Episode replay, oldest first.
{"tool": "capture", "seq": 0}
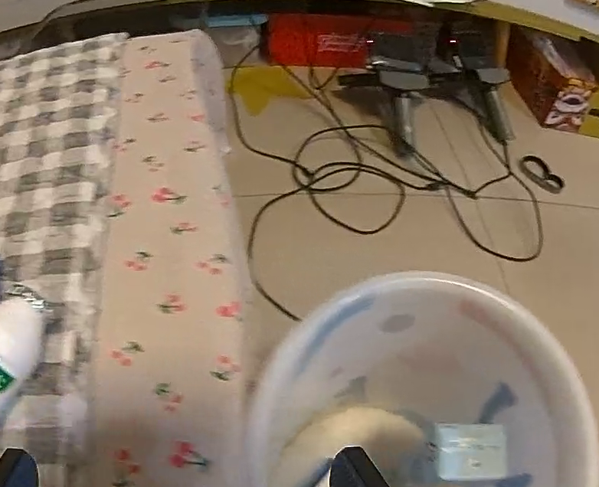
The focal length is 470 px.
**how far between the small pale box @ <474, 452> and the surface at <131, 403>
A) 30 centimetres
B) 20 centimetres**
B

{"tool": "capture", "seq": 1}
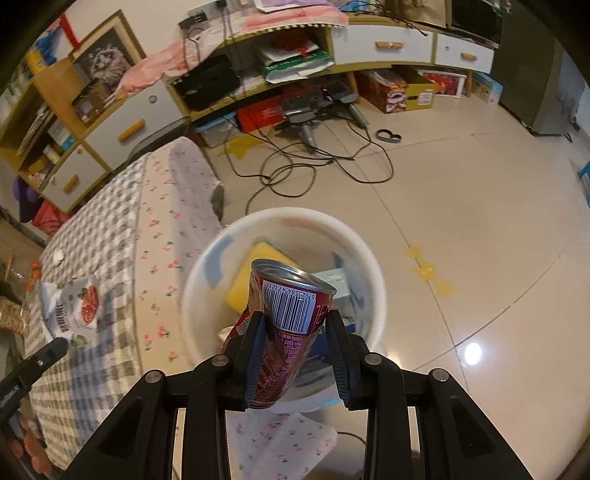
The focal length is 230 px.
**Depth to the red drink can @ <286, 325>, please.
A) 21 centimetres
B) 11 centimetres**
B

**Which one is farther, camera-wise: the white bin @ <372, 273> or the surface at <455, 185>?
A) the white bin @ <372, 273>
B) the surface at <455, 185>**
B

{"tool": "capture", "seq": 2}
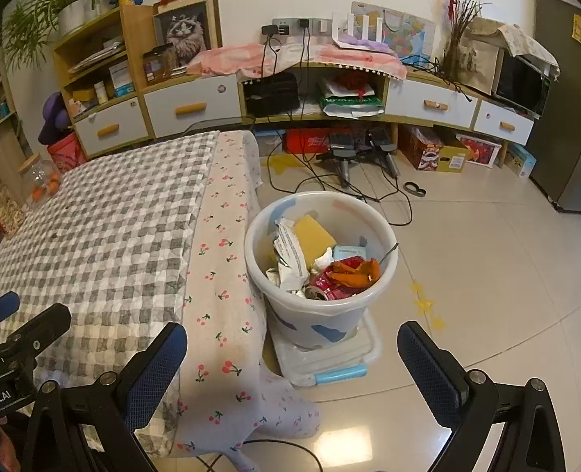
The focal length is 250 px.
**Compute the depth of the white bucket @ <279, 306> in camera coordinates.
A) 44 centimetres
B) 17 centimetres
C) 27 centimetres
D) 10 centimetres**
C

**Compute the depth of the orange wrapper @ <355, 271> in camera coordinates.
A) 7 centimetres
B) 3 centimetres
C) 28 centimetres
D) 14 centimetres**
C

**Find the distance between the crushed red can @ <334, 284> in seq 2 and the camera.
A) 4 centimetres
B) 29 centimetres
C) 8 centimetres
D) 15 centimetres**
B

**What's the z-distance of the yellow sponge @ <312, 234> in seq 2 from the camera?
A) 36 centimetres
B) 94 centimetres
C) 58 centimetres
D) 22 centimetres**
A

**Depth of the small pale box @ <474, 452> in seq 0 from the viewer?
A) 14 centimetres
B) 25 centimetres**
B

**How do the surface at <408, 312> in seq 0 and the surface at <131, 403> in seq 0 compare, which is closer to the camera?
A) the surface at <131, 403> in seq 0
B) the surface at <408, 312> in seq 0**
A

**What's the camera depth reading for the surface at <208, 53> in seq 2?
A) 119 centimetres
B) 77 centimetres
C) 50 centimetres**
B

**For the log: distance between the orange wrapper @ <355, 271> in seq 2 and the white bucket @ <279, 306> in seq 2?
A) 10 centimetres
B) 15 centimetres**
A

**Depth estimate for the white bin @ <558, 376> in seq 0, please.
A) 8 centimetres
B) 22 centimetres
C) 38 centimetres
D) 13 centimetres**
B

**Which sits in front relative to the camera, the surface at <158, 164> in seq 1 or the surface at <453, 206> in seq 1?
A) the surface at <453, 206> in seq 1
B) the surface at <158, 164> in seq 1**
B

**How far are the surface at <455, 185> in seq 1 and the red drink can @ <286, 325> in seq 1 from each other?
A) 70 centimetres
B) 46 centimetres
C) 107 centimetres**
A

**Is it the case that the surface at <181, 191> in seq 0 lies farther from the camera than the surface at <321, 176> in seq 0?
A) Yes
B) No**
B

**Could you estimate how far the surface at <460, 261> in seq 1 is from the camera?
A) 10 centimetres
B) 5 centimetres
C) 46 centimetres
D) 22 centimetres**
C

